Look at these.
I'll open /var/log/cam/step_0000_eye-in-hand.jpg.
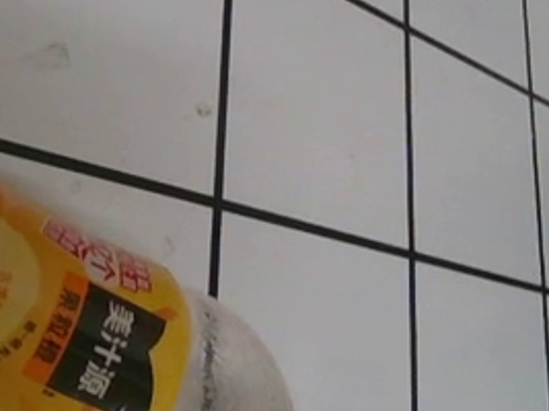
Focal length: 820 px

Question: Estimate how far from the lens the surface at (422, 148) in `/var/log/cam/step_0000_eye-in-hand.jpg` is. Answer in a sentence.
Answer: It's roughly 346 millimetres from the lens.

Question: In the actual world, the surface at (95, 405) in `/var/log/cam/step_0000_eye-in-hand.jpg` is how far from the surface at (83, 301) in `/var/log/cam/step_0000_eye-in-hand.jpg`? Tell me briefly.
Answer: Approximately 20 millimetres.

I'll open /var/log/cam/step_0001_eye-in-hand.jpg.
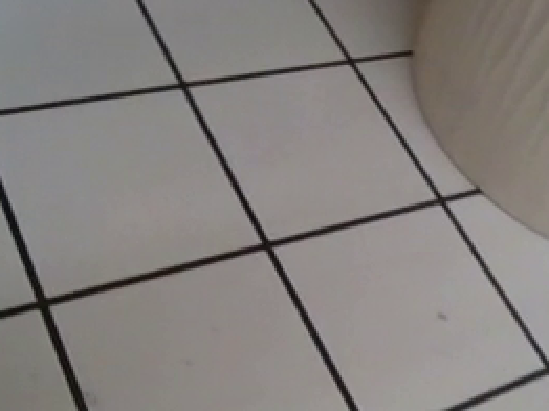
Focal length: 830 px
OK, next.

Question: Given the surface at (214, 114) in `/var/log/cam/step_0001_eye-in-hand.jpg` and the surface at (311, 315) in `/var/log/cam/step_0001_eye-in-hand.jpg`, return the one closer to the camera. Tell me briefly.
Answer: The surface at (311, 315) in `/var/log/cam/step_0001_eye-in-hand.jpg`, I think.

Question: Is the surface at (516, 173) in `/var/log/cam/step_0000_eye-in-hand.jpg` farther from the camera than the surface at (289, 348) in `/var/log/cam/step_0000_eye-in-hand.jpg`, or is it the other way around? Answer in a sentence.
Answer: The surface at (516, 173) in `/var/log/cam/step_0000_eye-in-hand.jpg`, it's more distant.

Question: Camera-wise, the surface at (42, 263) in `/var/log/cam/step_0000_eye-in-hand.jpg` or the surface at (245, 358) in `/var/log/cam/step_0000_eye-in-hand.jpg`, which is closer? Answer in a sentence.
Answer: The surface at (42, 263) in `/var/log/cam/step_0000_eye-in-hand.jpg` sits closer.

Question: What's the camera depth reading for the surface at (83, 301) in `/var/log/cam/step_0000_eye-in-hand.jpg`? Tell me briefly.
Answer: Somewhere near 154 millimetres.

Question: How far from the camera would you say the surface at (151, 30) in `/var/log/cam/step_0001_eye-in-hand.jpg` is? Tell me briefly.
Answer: Estimated at 440 millimetres.

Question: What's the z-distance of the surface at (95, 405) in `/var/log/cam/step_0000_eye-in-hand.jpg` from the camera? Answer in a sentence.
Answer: The depth is 151 millimetres.

